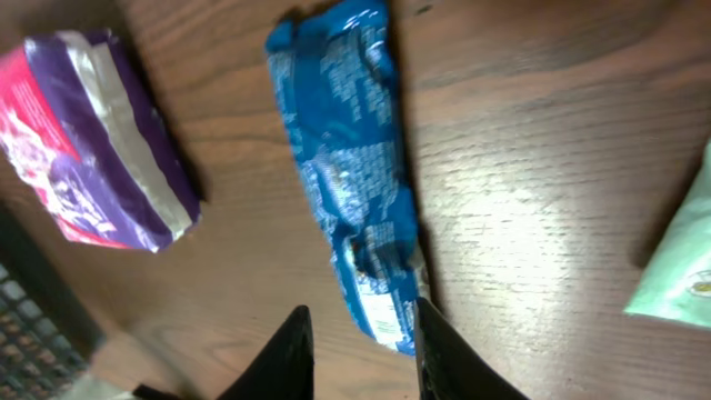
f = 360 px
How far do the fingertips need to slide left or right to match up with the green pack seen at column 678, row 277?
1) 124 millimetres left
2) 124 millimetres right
2)

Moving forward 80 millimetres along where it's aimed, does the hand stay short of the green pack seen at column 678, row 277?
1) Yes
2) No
2)

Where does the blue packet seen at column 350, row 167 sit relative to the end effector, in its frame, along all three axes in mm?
1 millimetre left, 18 millimetres up, 76 millimetres forward

